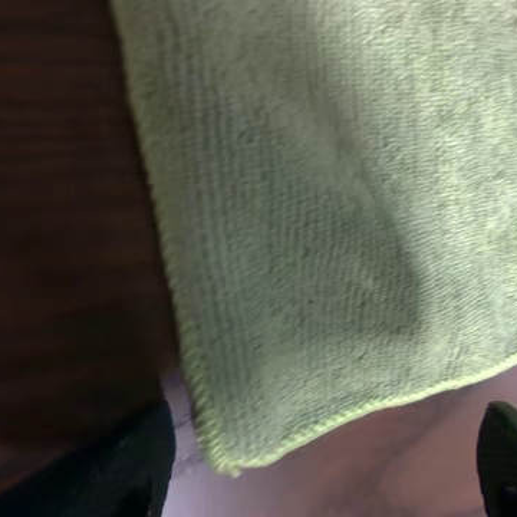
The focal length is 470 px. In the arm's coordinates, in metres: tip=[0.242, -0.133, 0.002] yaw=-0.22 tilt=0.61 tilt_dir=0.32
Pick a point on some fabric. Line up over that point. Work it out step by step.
Fabric: at (463, 174)
Going straight down, the gripper lands at: (281, 393)
Error right in the image ~ 0.055 m
Error up in the image ~ 0.052 m
Image right, in the arm's axes = (cos(yaw), sin(yaw)) = (cos(-0.22), sin(-0.22)) = (0.976, -0.218)
Image up, in the arm's axes = (-sin(yaw), cos(yaw)) = (0.218, 0.976)
Move = error right * image right + error up * image up = 0.055 * (0.976, -0.218) + 0.052 * (0.218, 0.976) = (0.065, 0.039) m
Target = tip + move = (0.242, -0.133) + (0.065, 0.039) = (0.307, -0.094) m
Distance to move = sqrt(0.065**2 + 0.039**2) = 0.076 m
Lined up already (within 0.02 m)? 0.076 >= 0.02, so no
